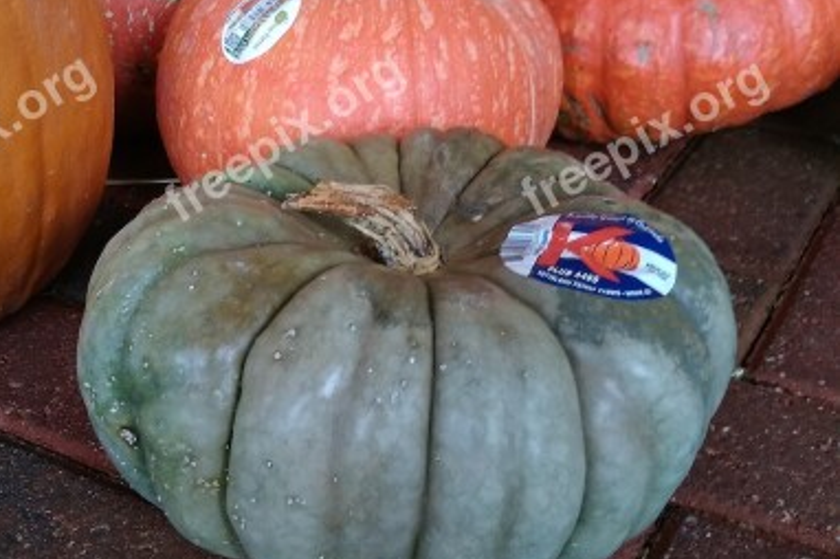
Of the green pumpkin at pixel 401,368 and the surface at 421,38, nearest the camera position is the green pumpkin at pixel 401,368.
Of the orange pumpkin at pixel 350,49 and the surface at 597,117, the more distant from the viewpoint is the surface at 597,117.
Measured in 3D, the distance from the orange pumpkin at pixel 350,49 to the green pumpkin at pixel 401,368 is 25.9 cm.
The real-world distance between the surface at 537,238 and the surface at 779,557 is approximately 19.5 cm.
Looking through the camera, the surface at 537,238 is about 85.6 cm away.
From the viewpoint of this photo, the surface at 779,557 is 88.6 cm away.
